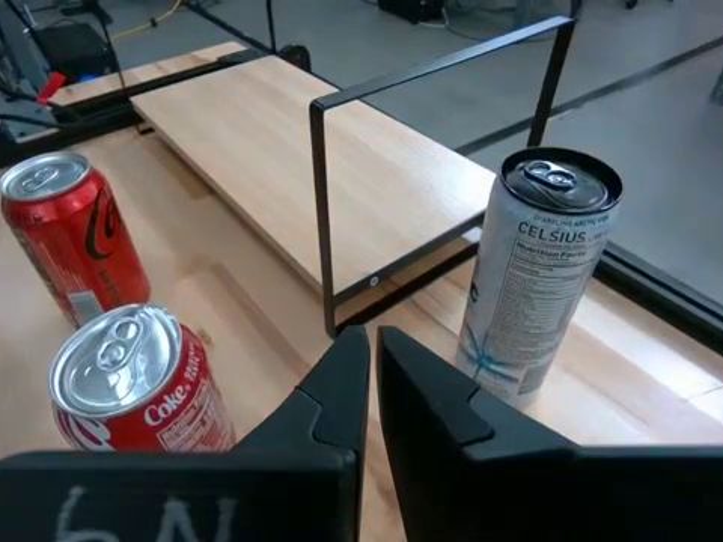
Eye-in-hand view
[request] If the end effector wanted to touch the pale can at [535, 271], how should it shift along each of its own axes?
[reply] Right 8.2 cm; down 2.5 cm; forward 11.6 cm.
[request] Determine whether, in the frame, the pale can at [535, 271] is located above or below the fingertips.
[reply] Above.
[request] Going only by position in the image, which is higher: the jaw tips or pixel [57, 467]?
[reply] The jaw tips.
